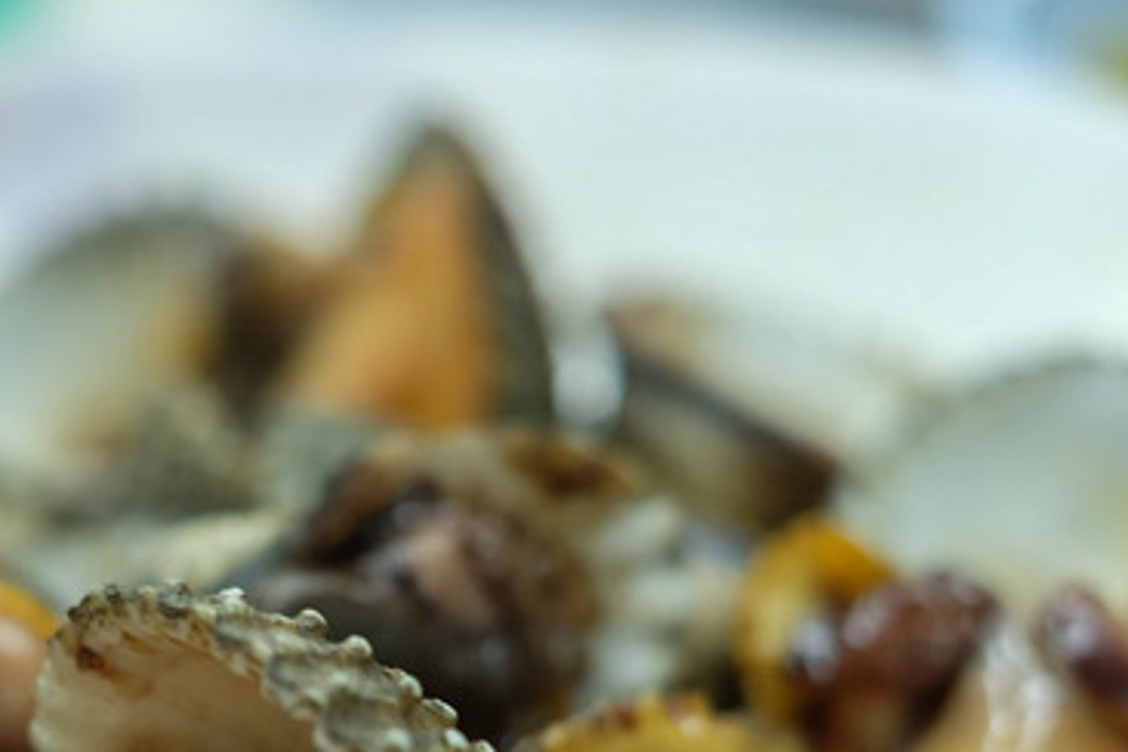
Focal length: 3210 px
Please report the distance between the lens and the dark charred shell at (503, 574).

The camera is 240 mm from the dark charred shell at (503, 574).

